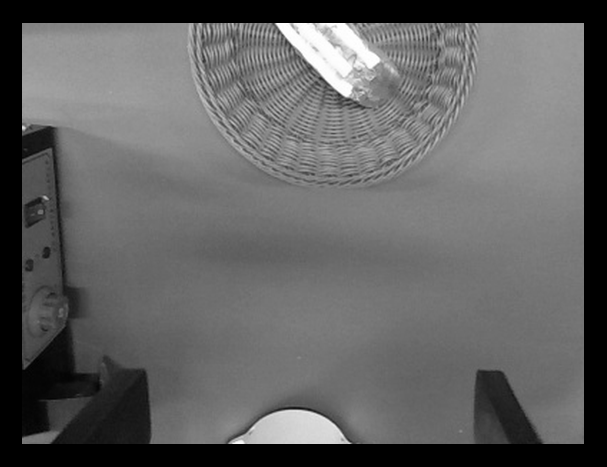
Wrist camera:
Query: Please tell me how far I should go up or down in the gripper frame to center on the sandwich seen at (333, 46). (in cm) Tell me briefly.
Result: Around 13.5 centimetres up, I think.
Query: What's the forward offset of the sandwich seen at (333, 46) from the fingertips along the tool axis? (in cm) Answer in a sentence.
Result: The sandwich seen at (333, 46) is 37.3 centimetres ahead.
